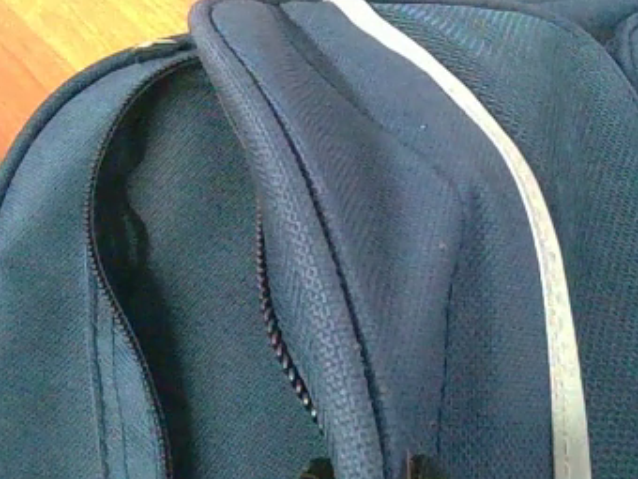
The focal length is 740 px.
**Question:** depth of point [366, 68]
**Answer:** 16.3cm.

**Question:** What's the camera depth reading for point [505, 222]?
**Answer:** 15.1cm.

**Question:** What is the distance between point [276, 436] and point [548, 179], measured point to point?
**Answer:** 8.8cm.

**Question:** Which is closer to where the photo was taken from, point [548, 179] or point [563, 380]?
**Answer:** Point [563, 380].

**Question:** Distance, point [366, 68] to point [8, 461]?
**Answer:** 12.4cm.

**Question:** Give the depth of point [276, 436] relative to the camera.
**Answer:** 17.4cm.

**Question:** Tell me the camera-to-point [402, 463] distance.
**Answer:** 8.6cm.

